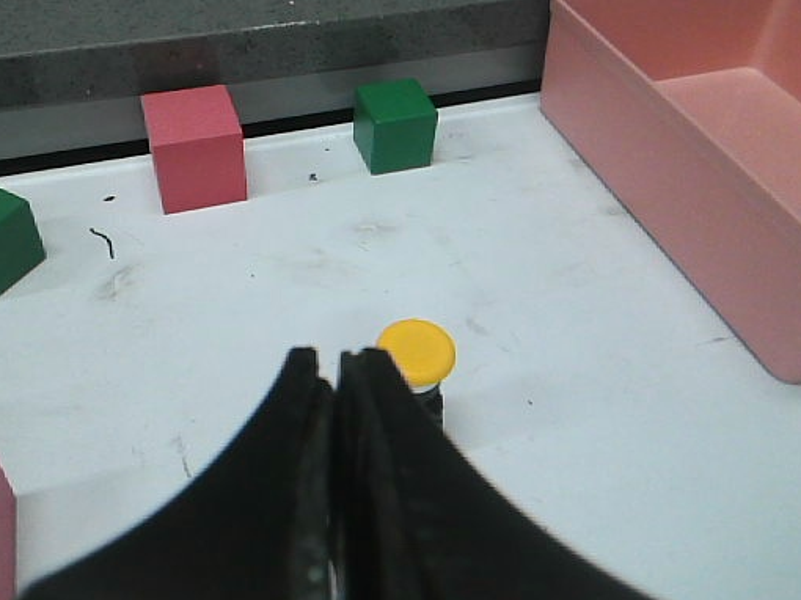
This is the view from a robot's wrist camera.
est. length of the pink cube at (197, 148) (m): 0.085
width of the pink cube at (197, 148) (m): 0.060
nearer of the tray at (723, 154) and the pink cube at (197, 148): tray
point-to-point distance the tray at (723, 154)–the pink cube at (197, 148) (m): 0.320
